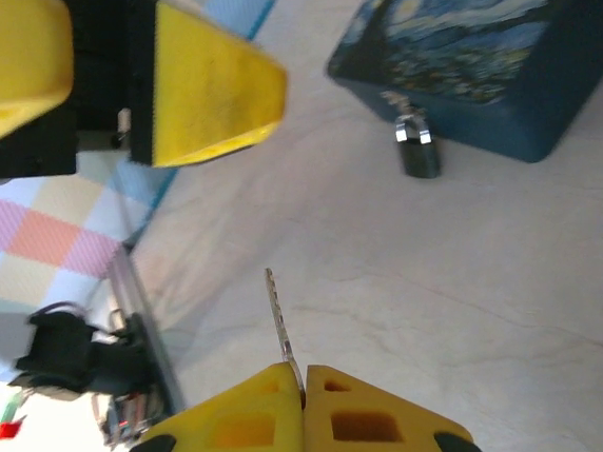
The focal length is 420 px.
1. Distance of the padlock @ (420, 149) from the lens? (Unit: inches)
12 inches
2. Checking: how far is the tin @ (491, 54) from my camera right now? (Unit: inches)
9 inches
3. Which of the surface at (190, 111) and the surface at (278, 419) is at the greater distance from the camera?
the surface at (190, 111)
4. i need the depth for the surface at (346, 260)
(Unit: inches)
14 inches
